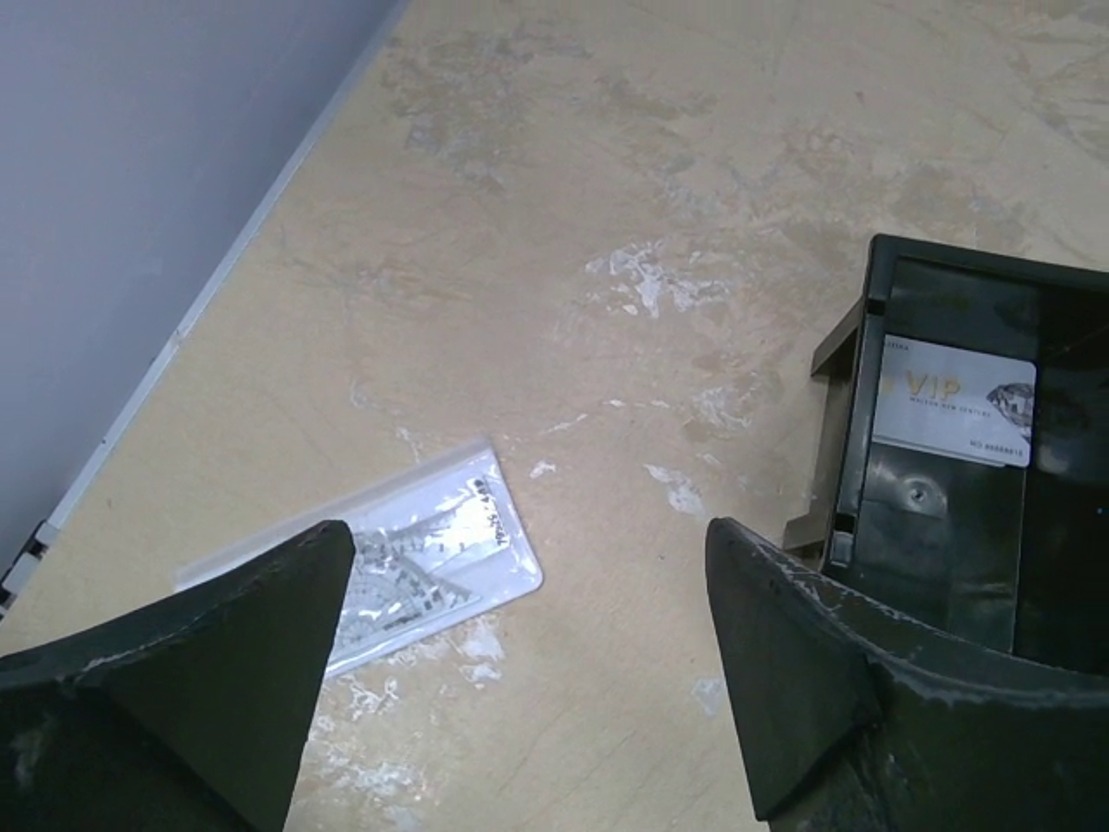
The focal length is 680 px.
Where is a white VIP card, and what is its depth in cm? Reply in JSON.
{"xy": [953, 403], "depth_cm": 33.2}
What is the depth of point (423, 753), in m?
0.32
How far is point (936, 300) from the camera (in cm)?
30.1
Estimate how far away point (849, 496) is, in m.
0.25
